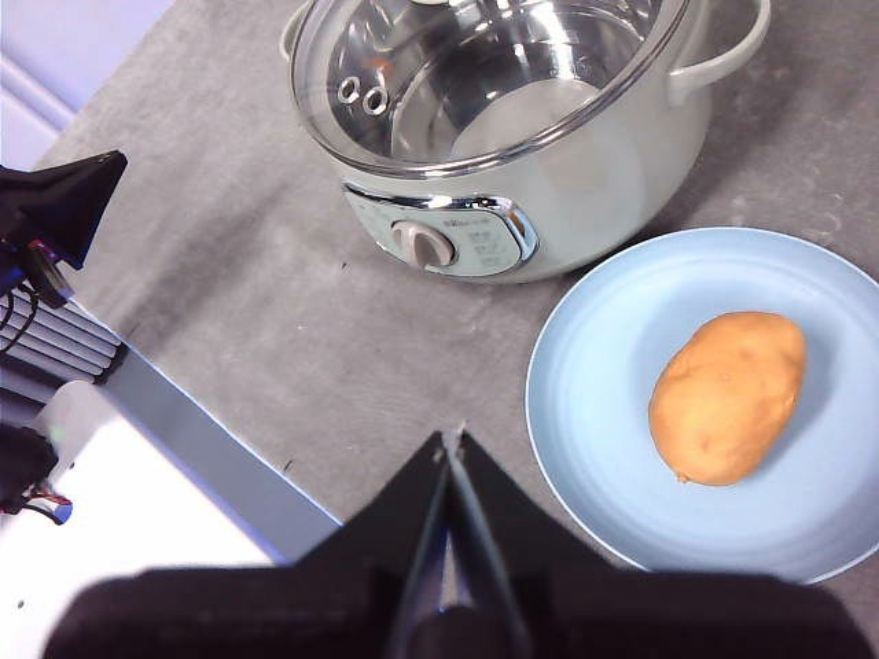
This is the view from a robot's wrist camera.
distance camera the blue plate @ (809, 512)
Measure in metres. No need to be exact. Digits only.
0.31
